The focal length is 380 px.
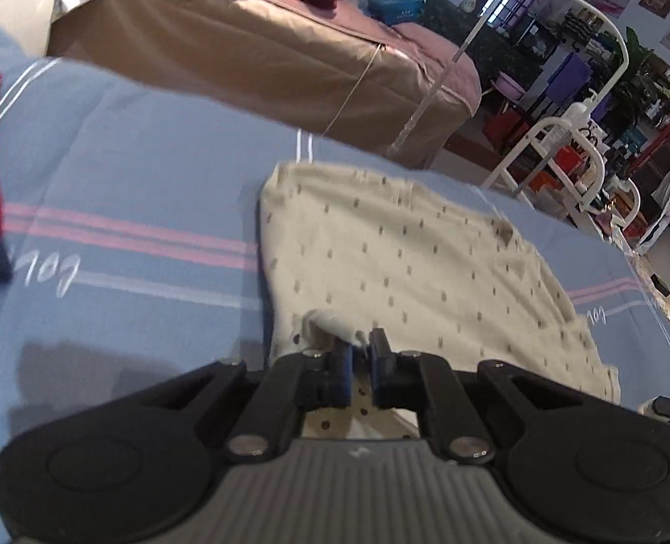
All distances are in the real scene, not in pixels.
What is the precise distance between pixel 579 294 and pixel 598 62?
3.448m

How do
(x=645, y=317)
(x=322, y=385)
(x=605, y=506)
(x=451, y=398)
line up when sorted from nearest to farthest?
(x=605, y=506), (x=451, y=398), (x=322, y=385), (x=645, y=317)

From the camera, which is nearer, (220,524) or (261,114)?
(220,524)

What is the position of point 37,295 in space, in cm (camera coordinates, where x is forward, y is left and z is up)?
(17.2, 17.7, -1.7)

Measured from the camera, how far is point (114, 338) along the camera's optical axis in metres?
0.188

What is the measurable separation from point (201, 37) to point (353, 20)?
486 mm

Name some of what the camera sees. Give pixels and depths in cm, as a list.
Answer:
- blue striped bedcover [126,183]: 24.7 cm

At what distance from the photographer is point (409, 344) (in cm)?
27.0

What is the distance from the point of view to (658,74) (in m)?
1.999

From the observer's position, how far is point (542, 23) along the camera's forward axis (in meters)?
3.009

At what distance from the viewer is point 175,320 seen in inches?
8.49

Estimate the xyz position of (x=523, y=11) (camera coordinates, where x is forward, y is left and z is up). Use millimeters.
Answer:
(2969, -2009, 2792)

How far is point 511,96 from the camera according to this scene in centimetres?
301.6

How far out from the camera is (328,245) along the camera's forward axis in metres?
0.293

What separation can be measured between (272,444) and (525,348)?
0.317 metres

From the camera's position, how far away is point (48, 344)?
0.163m

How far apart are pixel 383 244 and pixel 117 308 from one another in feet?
0.733

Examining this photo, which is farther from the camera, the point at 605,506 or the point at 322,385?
the point at 322,385
